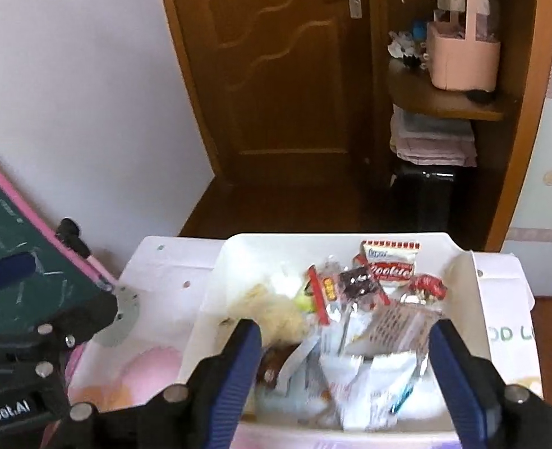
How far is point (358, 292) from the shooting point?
1.293ft

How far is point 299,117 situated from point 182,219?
2.354ft

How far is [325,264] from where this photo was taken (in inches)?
16.90

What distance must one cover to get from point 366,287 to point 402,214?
2.925ft

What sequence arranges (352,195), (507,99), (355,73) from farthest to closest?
(352,195) → (355,73) → (507,99)

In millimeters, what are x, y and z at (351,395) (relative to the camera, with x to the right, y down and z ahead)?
(64, 157, 280)

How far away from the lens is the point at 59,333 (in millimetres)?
117

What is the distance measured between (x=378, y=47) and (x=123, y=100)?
38.67 inches

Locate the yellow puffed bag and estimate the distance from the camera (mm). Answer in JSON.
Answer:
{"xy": [276, 315], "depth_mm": 369}

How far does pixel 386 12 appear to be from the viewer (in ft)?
3.396

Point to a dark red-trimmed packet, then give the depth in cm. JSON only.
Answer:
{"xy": [355, 285], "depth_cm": 40.0}

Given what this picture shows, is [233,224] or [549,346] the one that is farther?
[233,224]

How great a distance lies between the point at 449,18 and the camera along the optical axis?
896 mm

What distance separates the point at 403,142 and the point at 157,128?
3.242 feet

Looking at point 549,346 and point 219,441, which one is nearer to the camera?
point 219,441

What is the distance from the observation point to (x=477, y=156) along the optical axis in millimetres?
925

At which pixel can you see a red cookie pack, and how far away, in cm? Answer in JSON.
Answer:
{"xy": [392, 269], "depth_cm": 41.1}

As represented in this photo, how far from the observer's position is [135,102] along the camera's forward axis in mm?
1214

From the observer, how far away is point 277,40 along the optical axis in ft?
4.119

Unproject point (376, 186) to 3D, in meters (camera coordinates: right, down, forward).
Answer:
(0.471, -0.185, 1.572)
